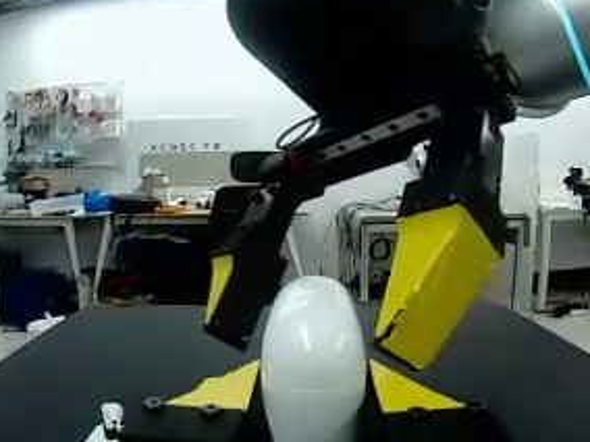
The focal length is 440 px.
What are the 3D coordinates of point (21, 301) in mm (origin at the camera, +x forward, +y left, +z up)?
(2396, 1759, -535)

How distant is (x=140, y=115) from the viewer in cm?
307.1

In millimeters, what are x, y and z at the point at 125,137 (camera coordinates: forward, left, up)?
(3078, 1275, 609)

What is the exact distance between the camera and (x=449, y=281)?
104mm

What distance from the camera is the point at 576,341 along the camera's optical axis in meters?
2.105

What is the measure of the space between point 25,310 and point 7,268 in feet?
2.046

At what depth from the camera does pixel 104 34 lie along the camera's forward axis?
119.22 inches

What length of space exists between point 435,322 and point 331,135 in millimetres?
118

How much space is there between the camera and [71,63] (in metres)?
3.038

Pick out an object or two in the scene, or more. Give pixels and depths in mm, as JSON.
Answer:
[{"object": "case", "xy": [312, 407], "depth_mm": 91}]

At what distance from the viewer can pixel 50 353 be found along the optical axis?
0.465 metres

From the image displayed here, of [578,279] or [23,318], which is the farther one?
[578,279]

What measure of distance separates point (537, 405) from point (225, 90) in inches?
119.72

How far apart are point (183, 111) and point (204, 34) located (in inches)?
24.06

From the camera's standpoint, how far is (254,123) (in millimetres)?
3080

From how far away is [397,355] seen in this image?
10.0 cm

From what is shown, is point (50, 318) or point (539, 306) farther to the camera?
point (539, 306)
